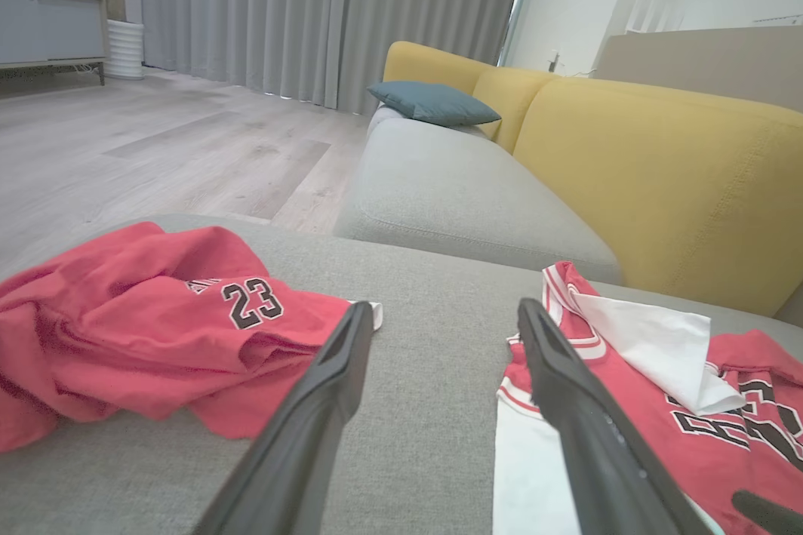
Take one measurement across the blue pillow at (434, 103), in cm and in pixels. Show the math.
True size ≈ 65.3 cm
Opposite edges: (367, 88), (500, 118)
Size in the image = √((500 - 367)² + (118 - 88)²) = 136 px
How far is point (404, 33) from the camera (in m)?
3.193
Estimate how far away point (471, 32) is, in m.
3.241
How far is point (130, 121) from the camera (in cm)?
174.6
